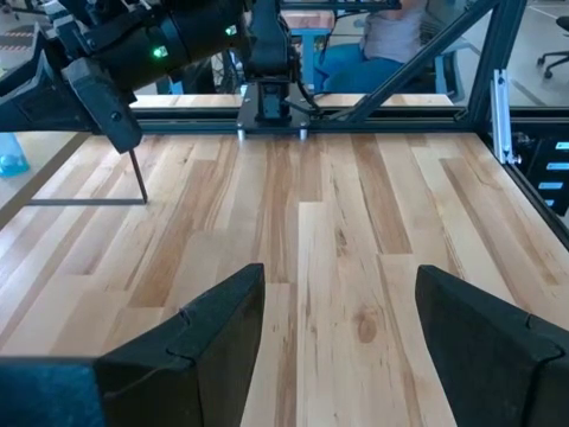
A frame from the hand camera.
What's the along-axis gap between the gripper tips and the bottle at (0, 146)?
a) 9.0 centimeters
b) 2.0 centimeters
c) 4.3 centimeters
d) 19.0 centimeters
d) 19.0 centimeters
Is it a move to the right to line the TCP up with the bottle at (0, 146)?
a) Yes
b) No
b) No
